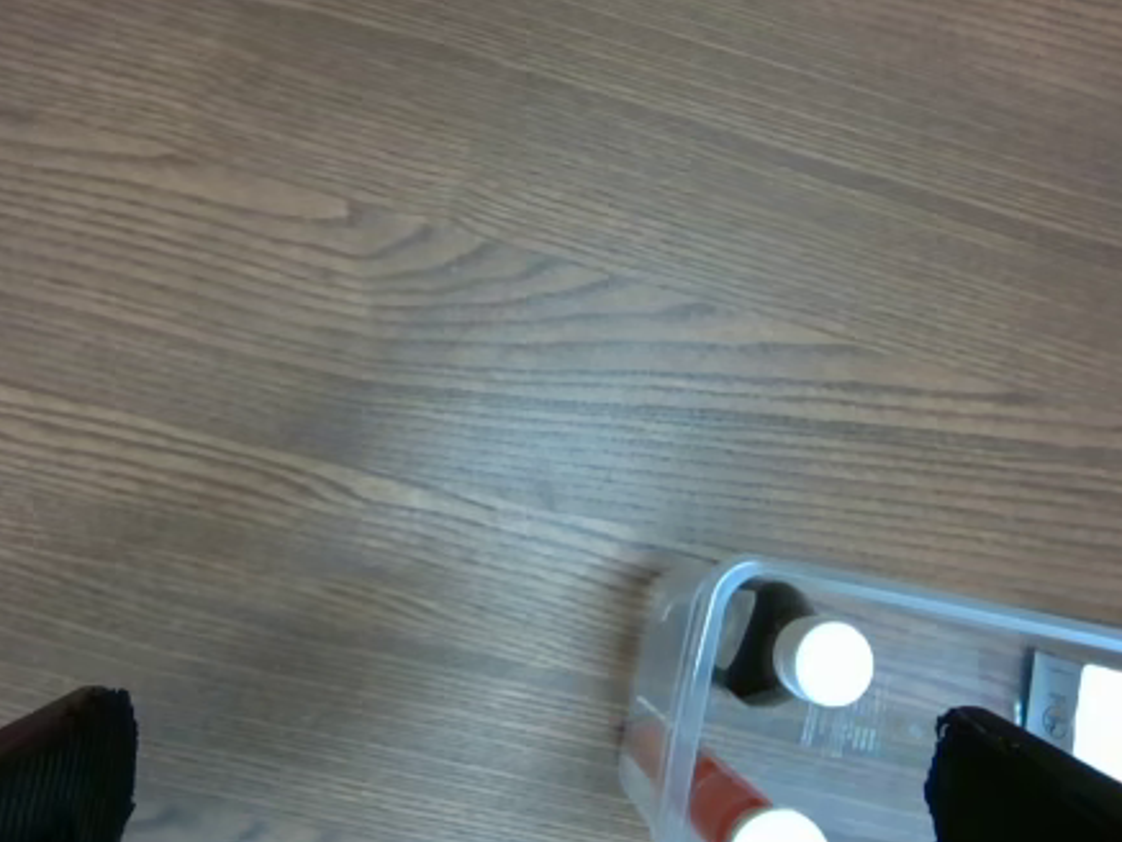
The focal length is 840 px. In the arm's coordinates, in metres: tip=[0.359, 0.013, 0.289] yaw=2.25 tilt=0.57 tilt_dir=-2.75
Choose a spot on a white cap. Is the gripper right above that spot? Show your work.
White cap: pixel (820, 653)
Where the gripper would land: (413, 568)
Offset right in the image ≈ 0.138 m
Offset up in the image ≈ -0.023 m
Image right, in the arm's axes = (cos(yaw), sin(yaw)) = (cos(2.25), sin(2.25)) = (-0.628, 0.778)
Image up, in the arm's axes = (-sin(yaw), cos(yaw)) = (-0.778, -0.628)
Move = offset right * image right + offset up * image up = 0.138 * (-0.628, 0.778) + (-0.023) * (-0.778, -0.628) = (-0.069, 0.122) m
Goal = tip + move = (0.359, 0.013) + (-0.069, 0.122) = (0.290, 0.135) m
Distance to move = sqrt((-0.069)^2 + 0.122^2) = 0.140 m
Lined up (within 0.02 m)? 0.140 >= 0.02, so no
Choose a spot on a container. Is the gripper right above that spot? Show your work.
Container: pixel (838, 761)
Where the gripper would land: (413, 568)
Offset right in the image ≈ 0.210 m
Offset up in the image ≈ -0.096 m
Image right, in the arm's axes = (cos(yaw), sin(yaw)) = (cos(2.25), sin(2.25)) = (-0.628, 0.778)
Image up, in the arm's axes = (-sin(yaw), cos(yaw)) = (-0.778, -0.628)
Move = offset right * image right + offset up * image up = 0.210 * (-0.628, 0.778) + (-0.096) * (-0.778, -0.628) = (-0.057, 0.224) m
Goal = tip + move = (0.359, 0.013) + (-0.057, 0.224) = (0.302, 0.237) m
Distance to move = sqrt((-0.057)^2 + 0.224^2) = 0.231 m
Lined up (within 0.02 m)? 0.231 >= 0.02, so no
